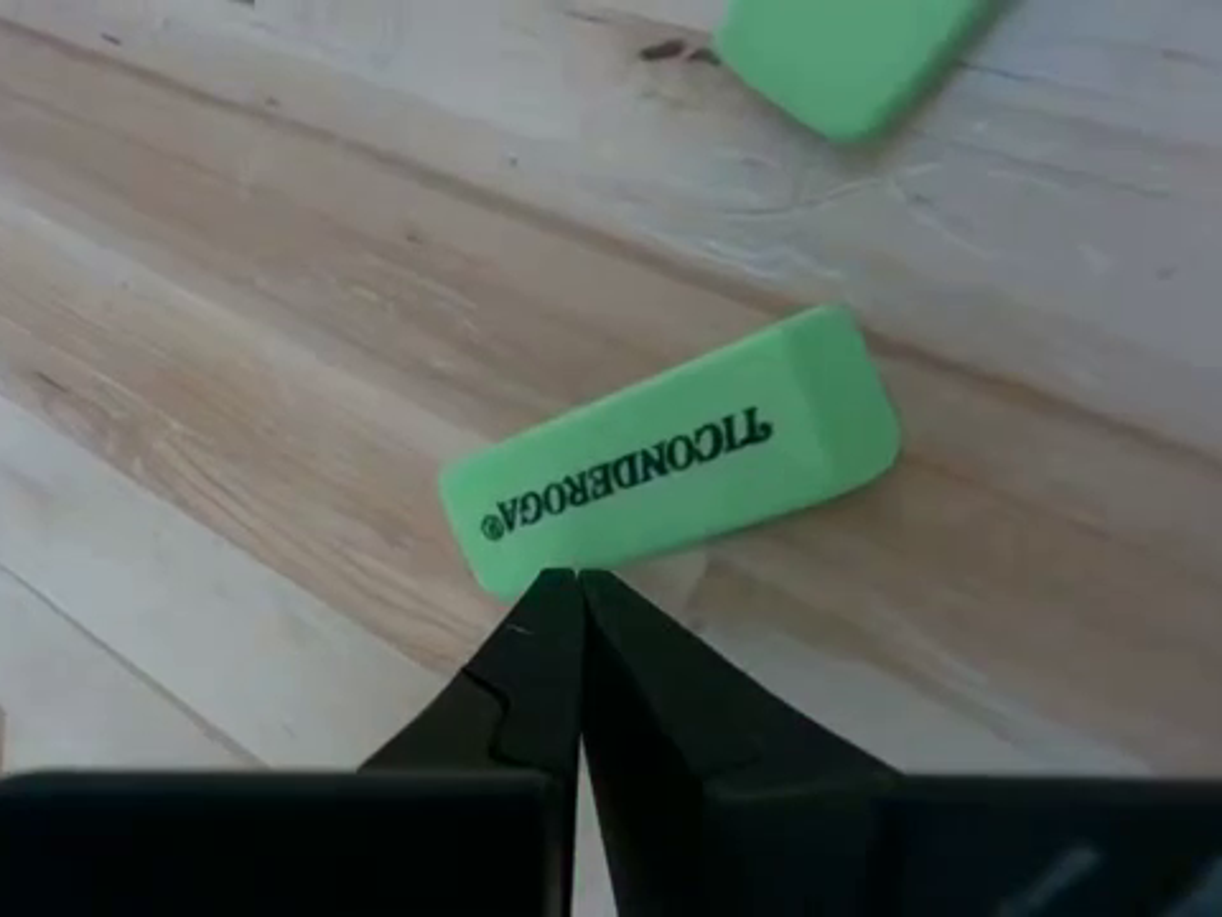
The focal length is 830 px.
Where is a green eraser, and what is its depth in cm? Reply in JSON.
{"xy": [757, 431], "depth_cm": 9.8}
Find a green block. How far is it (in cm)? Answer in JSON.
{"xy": [841, 59], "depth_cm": 8.5}
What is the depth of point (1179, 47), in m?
0.079
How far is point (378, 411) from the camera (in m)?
0.136
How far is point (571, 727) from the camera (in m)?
0.067
